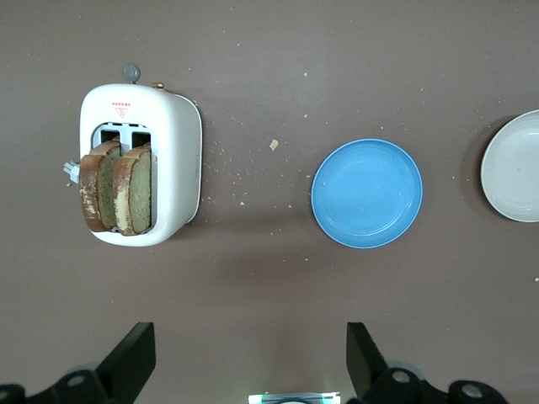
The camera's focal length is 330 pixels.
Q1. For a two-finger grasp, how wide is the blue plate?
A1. 19.7 centimeters.

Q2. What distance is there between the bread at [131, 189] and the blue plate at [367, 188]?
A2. 40.2 centimeters.

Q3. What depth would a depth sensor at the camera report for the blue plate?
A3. 59.6 centimeters.

